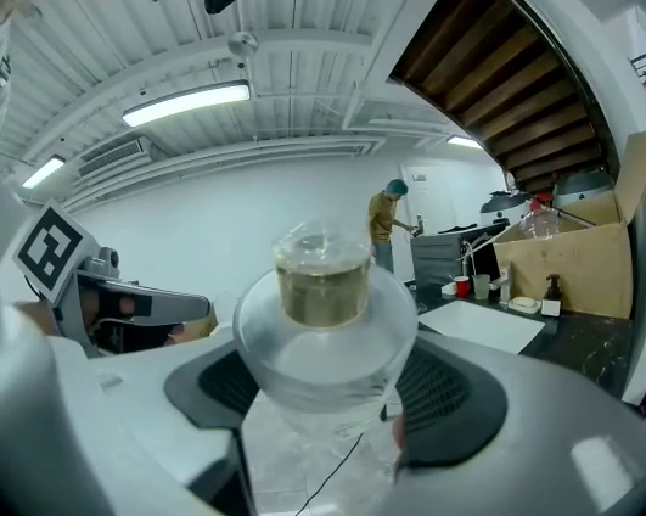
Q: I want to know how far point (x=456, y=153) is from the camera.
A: The camera is 3.02 metres from point (x=456, y=153).
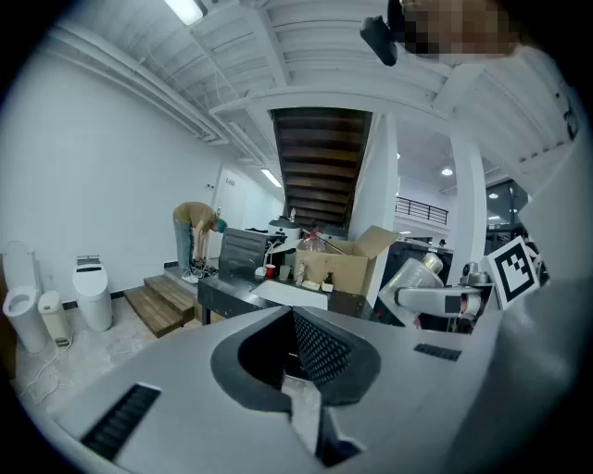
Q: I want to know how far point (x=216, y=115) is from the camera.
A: The camera is 1.40 metres from point (x=216, y=115).
